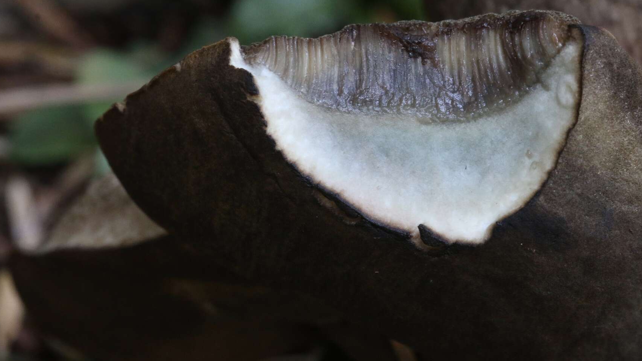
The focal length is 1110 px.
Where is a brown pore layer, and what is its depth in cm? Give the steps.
Position in the image: (420, 63)
Opposite edges: (251, 63), (556, 54)
Span in the image = sqrt((556 - 251)**2 + (63 - 54)**2) = 305 px
Actual span ~ 3.5 cm
Distance from the camera = focal length * actual span / span in the image = 1110 * 3.5 / 305 = 12.7 cm
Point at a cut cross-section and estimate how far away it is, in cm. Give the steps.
Position in the image: (424, 115)
Opposite edges: (261, 109), (575, 115)
Span in the image = sqrt((575 - 261)**2 + (115 - 109)**2) = 314 px
Actual span ~ 3.6 cm
Distance from the camera = focal length * actual span / span in the image = 1110 * 3.6 / 314 = 12.7 cm
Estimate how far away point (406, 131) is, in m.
0.128
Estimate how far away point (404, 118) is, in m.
0.129
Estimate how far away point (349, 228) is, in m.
0.126
